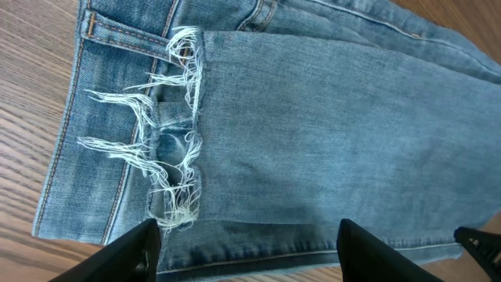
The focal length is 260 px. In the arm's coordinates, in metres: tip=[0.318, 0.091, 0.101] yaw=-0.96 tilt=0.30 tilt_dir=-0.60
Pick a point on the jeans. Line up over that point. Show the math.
Jeans: pixel (272, 117)
Going straight down, the gripper lands at: (218, 157)
Offset right in the image ~ 0.036 m
Offset up in the image ~ 0.022 m
Image right, in the arm's axes = (cos(yaw), sin(yaw)) = (cos(-0.96), sin(-0.96)) = (0.574, -0.819)
Image up, in the arm's axes = (-sin(yaw), cos(yaw)) = (0.819, 0.574)
Move = offset right * image right + offset up * image up = 0.036 * (0.574, -0.819) + 0.022 * (0.819, 0.574) = (0.039, -0.017) m
New position = tip + move = (0.318, 0.091) + (0.039, -0.017) = (0.357, 0.074) m
Distance to move = sqrt(0.039**2 + (-0.017)**2) = 0.043 m
Lined up before moving (within 0.02 m)? 0.043 >= 0.02, so no
